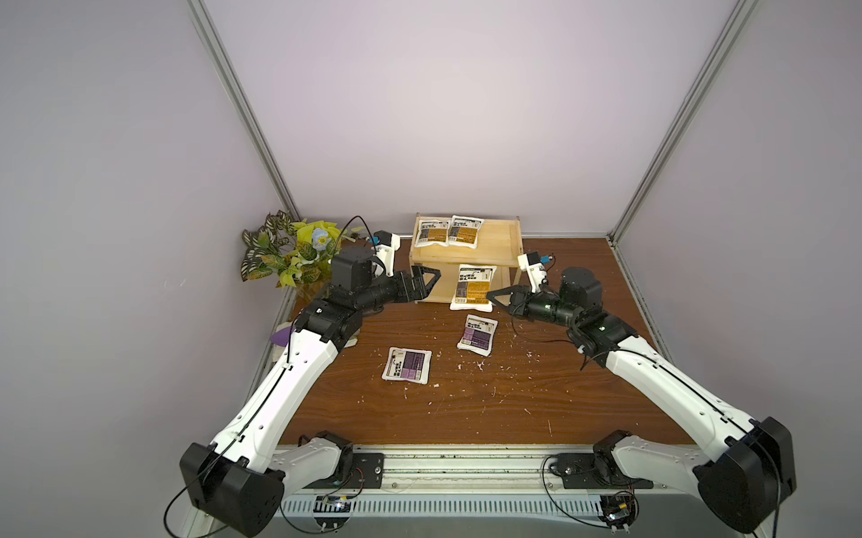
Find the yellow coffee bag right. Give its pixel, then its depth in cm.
(431, 232), 93.3 cm
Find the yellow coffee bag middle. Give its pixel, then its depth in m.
(463, 230), 0.930 m
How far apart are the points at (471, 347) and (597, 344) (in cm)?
44.3
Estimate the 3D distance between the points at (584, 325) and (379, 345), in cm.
60.2
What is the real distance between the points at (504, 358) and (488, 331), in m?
0.092
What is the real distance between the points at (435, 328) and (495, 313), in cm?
19.8
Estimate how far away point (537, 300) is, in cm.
65.4
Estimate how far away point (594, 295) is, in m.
0.564
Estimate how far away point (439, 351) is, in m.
0.947
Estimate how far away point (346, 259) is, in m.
0.530
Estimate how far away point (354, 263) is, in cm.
52.8
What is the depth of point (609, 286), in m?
1.106
